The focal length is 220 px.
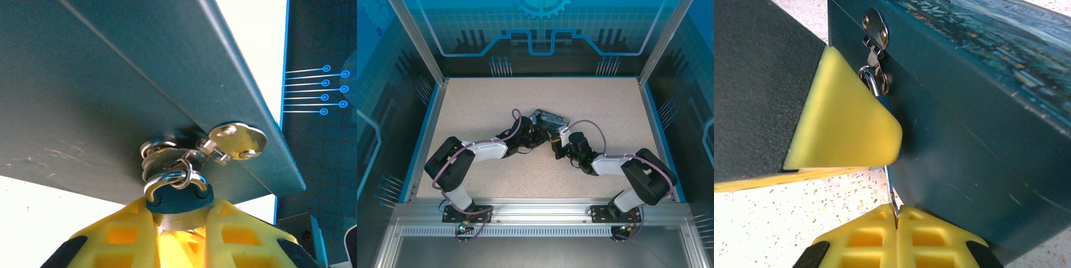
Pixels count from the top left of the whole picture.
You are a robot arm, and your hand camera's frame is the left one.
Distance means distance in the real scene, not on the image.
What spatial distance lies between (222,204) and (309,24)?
0.678m

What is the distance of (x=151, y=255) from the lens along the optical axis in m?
0.056

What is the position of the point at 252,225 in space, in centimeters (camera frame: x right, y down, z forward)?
(2.4, 2.9, 6.9)

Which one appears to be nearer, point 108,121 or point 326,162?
point 108,121

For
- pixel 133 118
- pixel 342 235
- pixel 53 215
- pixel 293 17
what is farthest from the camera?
pixel 293 17

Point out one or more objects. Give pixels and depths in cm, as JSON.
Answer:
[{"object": "padlock", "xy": [178, 200], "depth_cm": 7.7}]

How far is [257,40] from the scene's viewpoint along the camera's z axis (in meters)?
0.395

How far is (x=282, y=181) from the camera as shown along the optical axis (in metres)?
0.092

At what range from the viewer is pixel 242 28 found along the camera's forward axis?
0.340m

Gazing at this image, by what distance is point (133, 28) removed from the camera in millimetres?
37

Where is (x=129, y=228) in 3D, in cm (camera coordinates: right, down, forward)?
(-1.5, 3.0, 6.8)

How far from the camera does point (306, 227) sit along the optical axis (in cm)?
14.0

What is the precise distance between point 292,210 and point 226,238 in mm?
635

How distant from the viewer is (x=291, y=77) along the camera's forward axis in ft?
1.974

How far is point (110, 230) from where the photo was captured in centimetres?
6.6

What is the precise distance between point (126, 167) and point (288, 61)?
650 mm

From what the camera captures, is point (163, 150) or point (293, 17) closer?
point (163, 150)

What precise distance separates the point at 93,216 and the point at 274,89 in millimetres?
473
